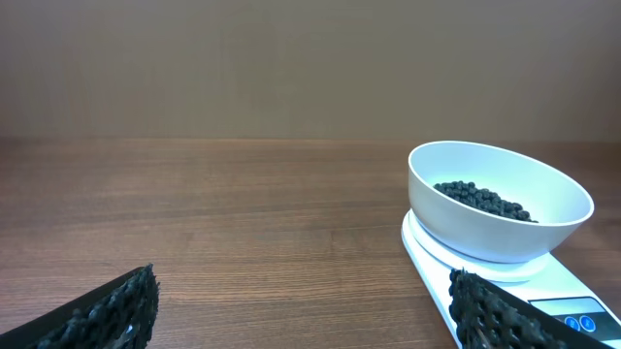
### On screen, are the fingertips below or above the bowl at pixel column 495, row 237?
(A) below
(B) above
(A) below

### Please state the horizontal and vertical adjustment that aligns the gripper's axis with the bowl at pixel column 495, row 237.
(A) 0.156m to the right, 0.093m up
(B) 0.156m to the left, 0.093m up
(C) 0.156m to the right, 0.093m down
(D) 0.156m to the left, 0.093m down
(C) 0.156m to the right, 0.093m down

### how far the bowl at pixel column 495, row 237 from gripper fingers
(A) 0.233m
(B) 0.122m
(A) 0.233m

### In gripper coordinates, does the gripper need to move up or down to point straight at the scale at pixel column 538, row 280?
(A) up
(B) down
(B) down

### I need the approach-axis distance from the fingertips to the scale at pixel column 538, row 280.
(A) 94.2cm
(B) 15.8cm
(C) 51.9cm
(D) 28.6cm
(B) 15.8cm

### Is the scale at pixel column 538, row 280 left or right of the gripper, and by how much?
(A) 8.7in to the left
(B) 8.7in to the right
(B) 8.7in to the right

